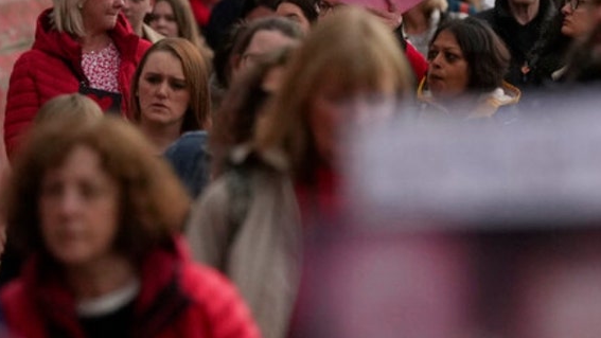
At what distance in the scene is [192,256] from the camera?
9214mm

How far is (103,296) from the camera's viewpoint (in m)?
8.29

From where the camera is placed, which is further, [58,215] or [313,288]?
[58,215]

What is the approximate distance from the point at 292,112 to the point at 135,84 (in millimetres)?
5036

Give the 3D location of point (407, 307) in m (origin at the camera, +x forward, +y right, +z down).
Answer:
(5.83, 0.14, 0.19)

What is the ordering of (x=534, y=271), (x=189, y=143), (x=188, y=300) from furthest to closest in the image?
(x=189, y=143)
(x=188, y=300)
(x=534, y=271)

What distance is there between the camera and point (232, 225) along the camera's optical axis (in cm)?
923

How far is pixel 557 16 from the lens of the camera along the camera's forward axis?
18191 millimetres

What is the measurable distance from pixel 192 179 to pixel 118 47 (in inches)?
222

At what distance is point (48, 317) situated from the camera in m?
8.31

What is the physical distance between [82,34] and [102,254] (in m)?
8.69

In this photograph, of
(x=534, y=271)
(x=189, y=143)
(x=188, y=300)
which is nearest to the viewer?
(x=534, y=271)

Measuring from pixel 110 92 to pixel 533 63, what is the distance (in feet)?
5.71

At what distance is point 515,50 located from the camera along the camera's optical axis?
60.5ft

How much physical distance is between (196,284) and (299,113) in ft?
3.00

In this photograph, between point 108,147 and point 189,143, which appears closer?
point 108,147

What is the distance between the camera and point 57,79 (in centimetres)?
1672

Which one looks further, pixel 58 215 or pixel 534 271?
pixel 58 215

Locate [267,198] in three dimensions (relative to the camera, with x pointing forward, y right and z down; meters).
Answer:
(9.18, -0.07, 0.06)

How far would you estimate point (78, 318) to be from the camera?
325 inches

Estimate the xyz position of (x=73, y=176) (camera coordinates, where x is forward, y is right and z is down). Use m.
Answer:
(8.43, -0.44, 0.01)

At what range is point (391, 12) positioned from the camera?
16.6 meters

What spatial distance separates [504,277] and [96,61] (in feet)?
37.2
